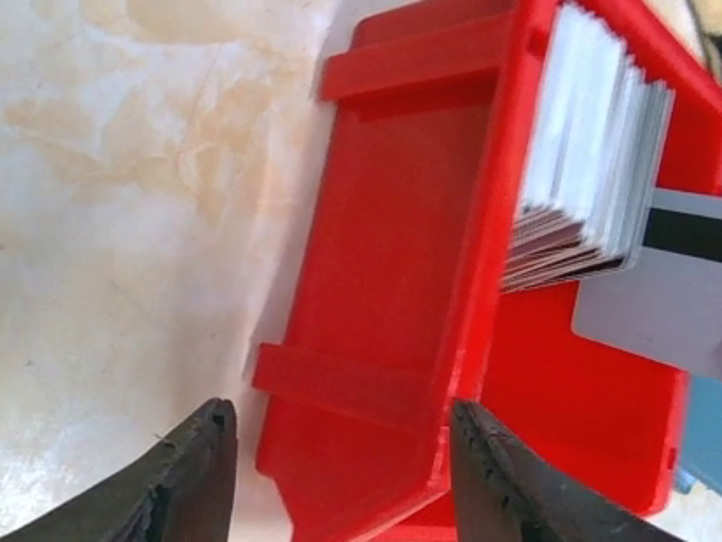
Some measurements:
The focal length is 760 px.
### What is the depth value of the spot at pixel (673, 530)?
42.5 cm

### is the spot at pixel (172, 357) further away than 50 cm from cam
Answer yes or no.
no

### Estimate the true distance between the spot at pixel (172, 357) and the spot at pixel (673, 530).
34.1 cm

